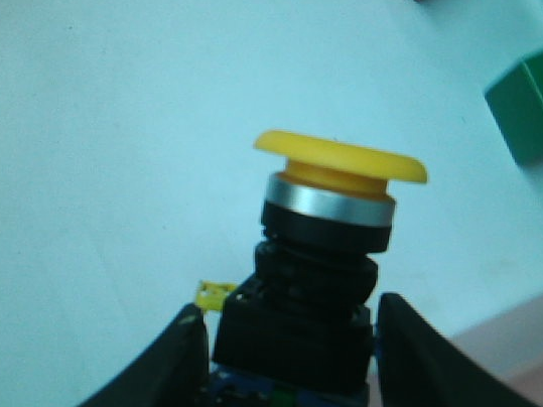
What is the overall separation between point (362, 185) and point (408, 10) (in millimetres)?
254

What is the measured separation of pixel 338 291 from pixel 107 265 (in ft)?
0.753

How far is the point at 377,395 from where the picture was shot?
0.074m

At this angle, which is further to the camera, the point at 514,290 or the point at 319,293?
the point at 514,290

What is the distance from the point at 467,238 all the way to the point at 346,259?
22.6 centimetres

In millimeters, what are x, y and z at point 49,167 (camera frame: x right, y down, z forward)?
(-132, -21, 304)

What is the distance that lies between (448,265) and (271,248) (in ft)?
0.739

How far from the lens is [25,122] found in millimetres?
307

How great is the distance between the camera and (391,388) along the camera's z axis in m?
0.075

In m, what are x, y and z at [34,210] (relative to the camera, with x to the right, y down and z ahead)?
(-0.140, 0.004, 0.300)

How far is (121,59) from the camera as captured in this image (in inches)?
12.25

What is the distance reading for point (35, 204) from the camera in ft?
0.987

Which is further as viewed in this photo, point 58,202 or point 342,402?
point 58,202

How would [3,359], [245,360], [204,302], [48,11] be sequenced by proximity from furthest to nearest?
[48,11] > [3,359] > [204,302] > [245,360]

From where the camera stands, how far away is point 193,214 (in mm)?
301

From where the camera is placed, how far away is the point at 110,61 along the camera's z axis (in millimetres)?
311

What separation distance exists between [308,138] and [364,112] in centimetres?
21.6

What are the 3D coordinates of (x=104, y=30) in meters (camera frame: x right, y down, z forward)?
(-0.103, -0.107, 0.313)

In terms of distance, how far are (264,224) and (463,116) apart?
0.244m

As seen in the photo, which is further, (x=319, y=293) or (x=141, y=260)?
(x=141, y=260)

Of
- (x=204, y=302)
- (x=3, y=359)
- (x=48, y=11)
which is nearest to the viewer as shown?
(x=204, y=302)

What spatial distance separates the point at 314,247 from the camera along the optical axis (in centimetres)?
9.8

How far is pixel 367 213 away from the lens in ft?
0.318
